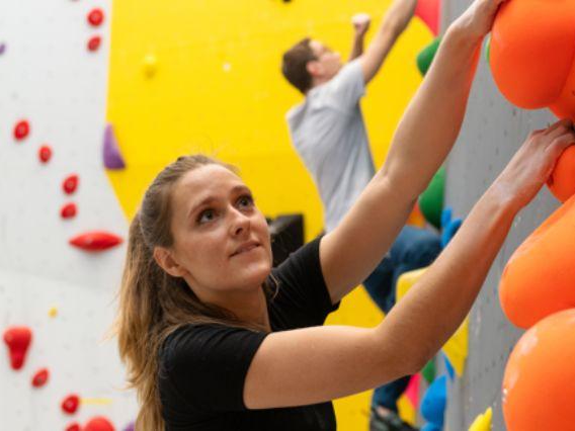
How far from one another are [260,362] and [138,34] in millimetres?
2346

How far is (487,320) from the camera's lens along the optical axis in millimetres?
1812

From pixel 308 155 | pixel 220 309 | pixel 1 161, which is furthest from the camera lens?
pixel 1 161

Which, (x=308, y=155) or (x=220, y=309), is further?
(x=308, y=155)

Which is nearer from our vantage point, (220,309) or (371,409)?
(220,309)

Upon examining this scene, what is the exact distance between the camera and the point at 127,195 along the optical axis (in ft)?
10.8

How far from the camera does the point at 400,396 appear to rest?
114 inches

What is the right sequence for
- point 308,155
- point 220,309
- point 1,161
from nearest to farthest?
point 220,309 < point 308,155 < point 1,161

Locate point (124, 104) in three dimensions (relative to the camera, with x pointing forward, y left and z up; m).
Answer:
(3.33, 0.52, 0.35)

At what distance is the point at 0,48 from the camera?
347 centimetres

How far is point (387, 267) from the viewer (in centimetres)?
285

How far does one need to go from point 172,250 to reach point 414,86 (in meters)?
1.85

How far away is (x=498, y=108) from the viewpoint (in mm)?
1733

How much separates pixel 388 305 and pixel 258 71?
825 millimetres

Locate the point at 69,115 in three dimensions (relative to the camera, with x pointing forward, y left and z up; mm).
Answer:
(3368, 698, 319)

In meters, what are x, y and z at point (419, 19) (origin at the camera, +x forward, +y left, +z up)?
(3.12, -0.40, 0.59)

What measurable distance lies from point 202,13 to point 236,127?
38 centimetres

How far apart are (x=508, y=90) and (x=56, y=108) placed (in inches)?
96.5

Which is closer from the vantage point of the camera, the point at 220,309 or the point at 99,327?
the point at 220,309

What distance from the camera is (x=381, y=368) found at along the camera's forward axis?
3.62ft

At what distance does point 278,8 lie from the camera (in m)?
3.19

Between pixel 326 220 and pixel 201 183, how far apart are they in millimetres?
1600

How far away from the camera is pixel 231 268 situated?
50.6 inches
